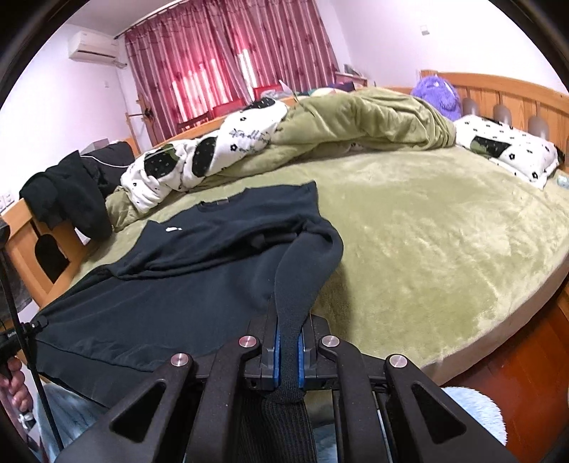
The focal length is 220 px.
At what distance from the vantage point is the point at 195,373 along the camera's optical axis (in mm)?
64

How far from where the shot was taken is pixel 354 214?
41.0 cm

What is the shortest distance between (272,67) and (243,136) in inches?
75.53

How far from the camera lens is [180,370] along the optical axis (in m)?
0.061

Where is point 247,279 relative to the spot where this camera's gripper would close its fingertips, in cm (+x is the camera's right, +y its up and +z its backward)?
(-6.1, -1.6, -18.5)

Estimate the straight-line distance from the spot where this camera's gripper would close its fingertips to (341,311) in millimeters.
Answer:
145

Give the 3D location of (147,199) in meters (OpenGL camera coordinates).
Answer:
(-0.564, 0.176, -0.736)

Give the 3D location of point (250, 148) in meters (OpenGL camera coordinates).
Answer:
(-0.136, 0.340, -0.729)

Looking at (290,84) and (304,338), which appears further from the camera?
(290,84)

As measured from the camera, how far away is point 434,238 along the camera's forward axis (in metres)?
0.299

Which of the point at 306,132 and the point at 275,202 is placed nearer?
the point at 275,202

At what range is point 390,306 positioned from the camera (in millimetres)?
237

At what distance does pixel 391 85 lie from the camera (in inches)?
55.78

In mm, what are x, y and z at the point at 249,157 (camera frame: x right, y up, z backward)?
(-145, 312, -754)

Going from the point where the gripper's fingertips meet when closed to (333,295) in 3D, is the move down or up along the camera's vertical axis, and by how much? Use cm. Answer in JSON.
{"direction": "down", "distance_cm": 3.0}

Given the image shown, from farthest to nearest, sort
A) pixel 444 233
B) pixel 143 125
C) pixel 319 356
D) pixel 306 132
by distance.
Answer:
pixel 143 125 → pixel 306 132 → pixel 444 233 → pixel 319 356

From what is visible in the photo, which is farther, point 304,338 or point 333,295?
point 333,295

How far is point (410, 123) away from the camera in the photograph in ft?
2.126

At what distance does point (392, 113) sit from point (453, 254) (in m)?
0.621

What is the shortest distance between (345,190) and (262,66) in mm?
2255

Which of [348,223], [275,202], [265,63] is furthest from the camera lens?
[265,63]

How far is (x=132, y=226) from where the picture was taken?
2.424 ft

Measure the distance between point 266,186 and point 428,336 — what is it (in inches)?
20.74

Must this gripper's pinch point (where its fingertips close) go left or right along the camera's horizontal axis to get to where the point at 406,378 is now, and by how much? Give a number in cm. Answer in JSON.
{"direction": "right", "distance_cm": 3.9}

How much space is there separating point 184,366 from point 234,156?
2.521 ft

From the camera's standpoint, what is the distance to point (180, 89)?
5.869 ft

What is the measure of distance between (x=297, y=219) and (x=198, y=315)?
21.0cm
